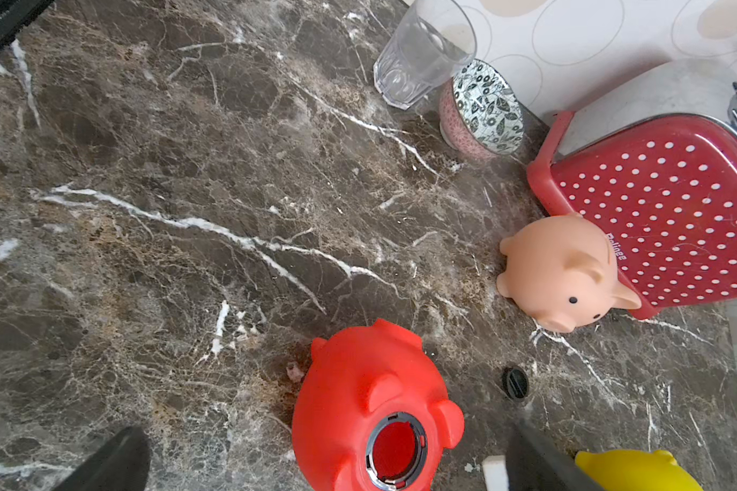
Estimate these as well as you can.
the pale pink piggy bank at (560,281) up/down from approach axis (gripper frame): Down: 107 mm.
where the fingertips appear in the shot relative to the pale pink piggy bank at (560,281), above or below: Below.
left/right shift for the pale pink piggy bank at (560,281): Right: 237 mm.
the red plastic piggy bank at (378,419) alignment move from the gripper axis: Right: 32 mm; down: 98 mm.
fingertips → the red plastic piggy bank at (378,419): 135 mm.
